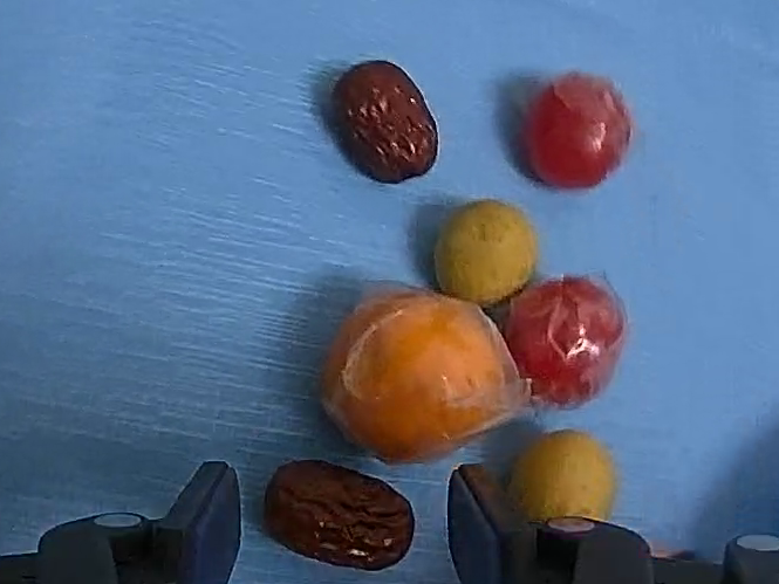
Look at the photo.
Operator: Which direction, left or right, should a viewer glance to move from the wrinkled dark red date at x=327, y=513 over to the red fruit at x=581, y=116 in this picture?
Robot: right
Operator: Would it be a mistake to describe the red fruit at x=581, y=116 as being to the left of the wrinkled dark red date in this photo?
Robot: yes
